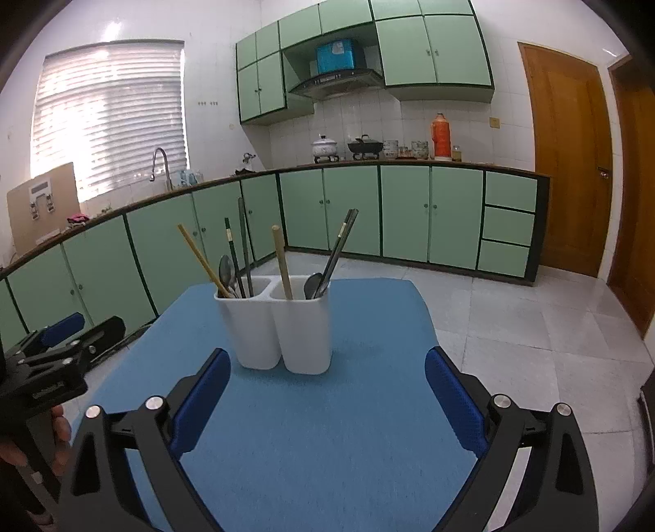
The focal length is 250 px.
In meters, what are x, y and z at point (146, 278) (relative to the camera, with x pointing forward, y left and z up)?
(1.252, 1.107, 0.004)

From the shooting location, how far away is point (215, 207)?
1.60 meters

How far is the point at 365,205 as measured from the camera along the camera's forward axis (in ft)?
5.91

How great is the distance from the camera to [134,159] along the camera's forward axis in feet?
4.48

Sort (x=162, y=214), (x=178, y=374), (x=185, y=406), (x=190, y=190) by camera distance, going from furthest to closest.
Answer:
(x=190, y=190), (x=162, y=214), (x=178, y=374), (x=185, y=406)

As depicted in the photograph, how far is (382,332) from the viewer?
407 millimetres

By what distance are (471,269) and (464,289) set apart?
22.0 centimetres

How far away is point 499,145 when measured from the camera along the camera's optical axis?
1478mm

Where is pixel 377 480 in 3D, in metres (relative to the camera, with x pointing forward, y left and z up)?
(0.188, -0.050, -0.201)

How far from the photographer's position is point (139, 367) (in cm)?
34.6

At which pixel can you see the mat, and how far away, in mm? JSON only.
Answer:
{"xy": [328, 430], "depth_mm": 252}

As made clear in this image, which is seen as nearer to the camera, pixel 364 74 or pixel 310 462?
pixel 310 462

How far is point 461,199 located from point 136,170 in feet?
7.80

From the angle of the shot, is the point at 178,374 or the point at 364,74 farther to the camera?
the point at 364,74

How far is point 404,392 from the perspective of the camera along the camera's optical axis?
29.0 cm

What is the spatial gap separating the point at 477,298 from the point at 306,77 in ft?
8.22

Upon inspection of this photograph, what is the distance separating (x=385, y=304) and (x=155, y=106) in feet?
7.59

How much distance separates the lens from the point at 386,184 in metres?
1.64
